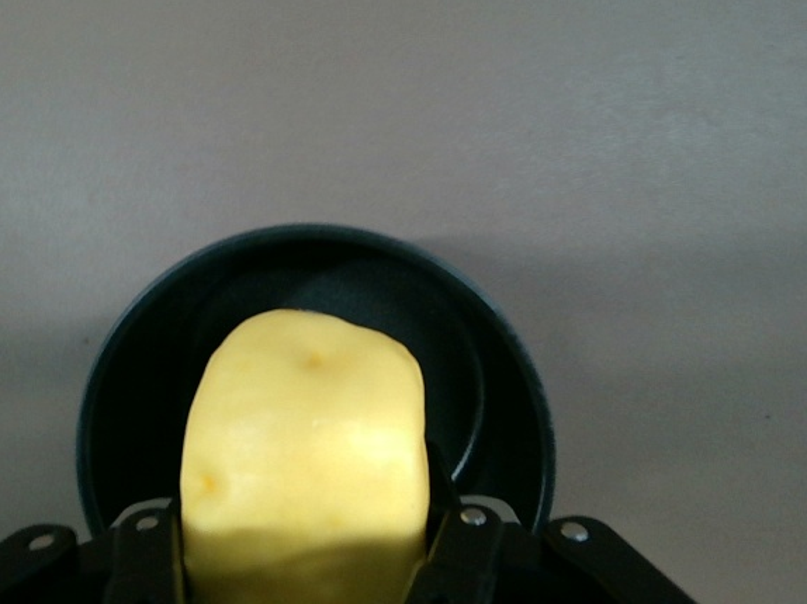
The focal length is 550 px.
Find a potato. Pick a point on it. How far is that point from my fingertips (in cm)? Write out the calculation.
Where the fingertips would meet: pixel (324, 467), depth: about 16.4 cm
Potato: pixel (305, 478), depth: about 10.7 cm
Forward = object depth - fingertip depth = 10.7 - 16.4 = -5.7 cm
Right of the fingertips: about 0.0 cm
Down from the fingertips: about -1.8 cm
Total distance = sqrt(forward^2 + right^2 + down^2) = sqrt((-5.7)^2 + 0.0^2 + (-1.8)^2) = 6.0 cm
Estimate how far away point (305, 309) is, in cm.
27.4
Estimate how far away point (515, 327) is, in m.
0.27
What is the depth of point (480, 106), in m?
0.27
